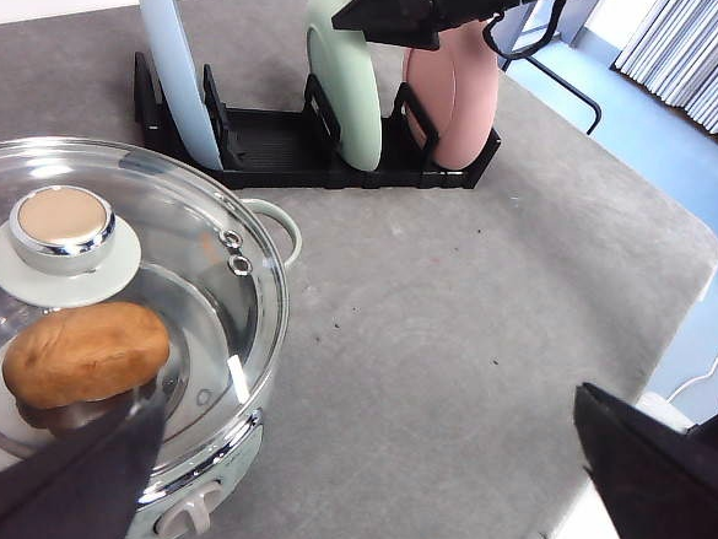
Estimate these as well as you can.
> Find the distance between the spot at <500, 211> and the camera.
The depth is 73 cm.
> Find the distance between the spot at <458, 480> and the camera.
The depth is 47 cm.
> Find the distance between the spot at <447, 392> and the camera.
The depth is 52 cm.
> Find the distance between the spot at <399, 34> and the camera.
The depth is 50 cm.
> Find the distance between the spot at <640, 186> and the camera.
The depth is 89 cm.
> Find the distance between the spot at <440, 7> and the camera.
The depth is 46 cm.
